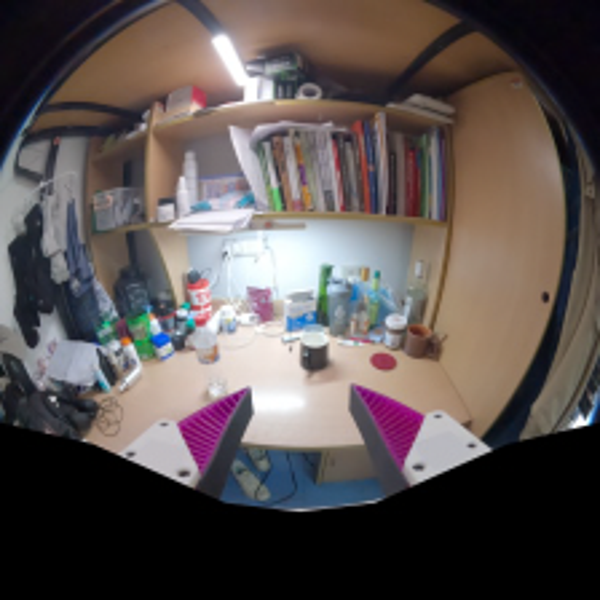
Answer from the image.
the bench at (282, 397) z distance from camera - 631 mm
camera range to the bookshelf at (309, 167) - 633 mm
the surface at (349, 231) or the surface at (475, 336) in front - The surface at (475, 336)
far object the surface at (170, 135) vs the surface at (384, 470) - The surface at (170, 135)
